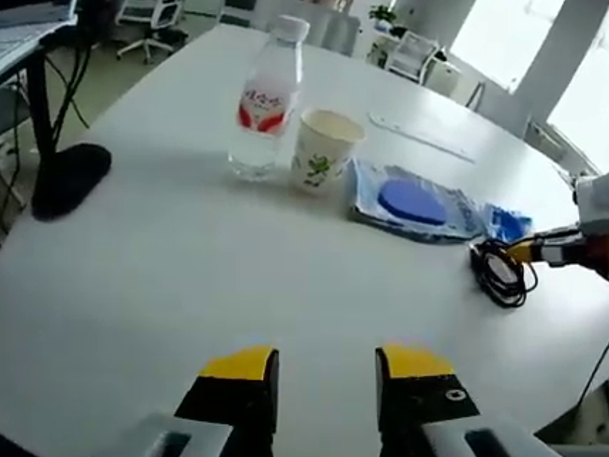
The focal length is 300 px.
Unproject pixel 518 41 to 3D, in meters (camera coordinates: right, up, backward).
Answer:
(2.545, 2.257, -2.412)

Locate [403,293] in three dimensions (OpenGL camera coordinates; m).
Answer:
(0.095, -0.064, -0.277)

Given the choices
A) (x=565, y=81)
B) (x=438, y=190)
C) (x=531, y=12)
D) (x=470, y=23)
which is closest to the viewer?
(x=438, y=190)

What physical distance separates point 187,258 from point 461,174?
529mm

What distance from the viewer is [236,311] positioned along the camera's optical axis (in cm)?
21.8

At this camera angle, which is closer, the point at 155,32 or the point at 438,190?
the point at 438,190

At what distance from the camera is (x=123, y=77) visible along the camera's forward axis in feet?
6.15

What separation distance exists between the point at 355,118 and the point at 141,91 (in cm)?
38.9

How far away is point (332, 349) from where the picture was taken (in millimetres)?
218

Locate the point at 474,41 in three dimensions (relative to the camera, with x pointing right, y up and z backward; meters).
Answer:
(2.356, 2.639, -3.143)

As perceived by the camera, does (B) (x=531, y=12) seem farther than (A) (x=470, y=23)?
No

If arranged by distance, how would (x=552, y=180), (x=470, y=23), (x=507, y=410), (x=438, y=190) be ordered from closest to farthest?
(x=507, y=410), (x=438, y=190), (x=552, y=180), (x=470, y=23)

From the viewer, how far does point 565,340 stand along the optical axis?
11.51 inches

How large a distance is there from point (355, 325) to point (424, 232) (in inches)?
6.44

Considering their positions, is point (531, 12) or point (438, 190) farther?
point (531, 12)

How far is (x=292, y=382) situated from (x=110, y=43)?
138.27 inches

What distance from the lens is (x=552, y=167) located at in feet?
3.77

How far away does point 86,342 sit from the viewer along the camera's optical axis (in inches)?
6.19

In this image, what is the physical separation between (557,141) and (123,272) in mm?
3157

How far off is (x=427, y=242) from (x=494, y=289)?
0.355 feet

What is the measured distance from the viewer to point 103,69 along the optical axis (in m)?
1.90

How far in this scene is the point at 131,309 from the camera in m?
0.19

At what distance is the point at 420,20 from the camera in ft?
13.68
